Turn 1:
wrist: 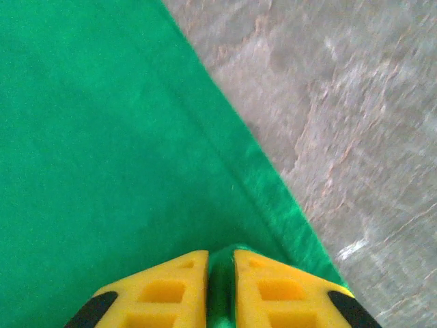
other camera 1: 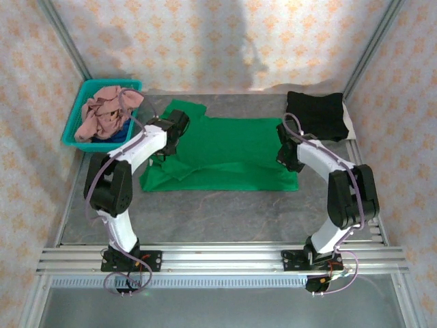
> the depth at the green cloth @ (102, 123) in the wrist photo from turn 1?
14.0 cm
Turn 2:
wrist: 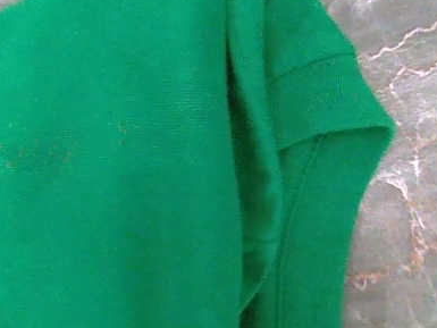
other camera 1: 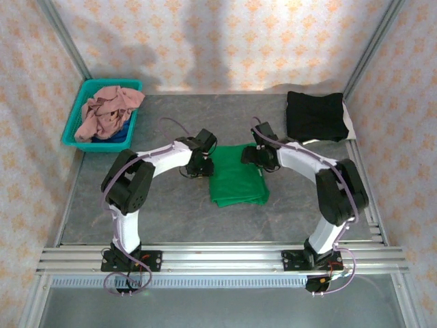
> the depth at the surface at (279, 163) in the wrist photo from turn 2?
12.7 cm
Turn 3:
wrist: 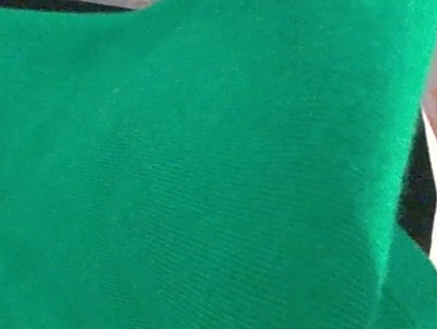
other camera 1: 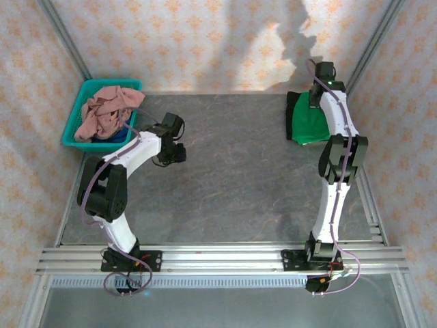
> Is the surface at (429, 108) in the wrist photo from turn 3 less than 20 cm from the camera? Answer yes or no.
no
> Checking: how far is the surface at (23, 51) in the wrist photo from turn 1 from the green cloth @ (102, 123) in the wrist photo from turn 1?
5.6 cm
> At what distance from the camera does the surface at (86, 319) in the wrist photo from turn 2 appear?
12.0 cm
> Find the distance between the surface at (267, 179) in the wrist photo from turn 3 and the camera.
7.6 cm
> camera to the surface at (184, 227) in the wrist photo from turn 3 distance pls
8.5 cm
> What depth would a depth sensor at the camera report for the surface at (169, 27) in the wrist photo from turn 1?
13.6 cm
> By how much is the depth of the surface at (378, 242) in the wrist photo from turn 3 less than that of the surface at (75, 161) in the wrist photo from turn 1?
7.6 cm
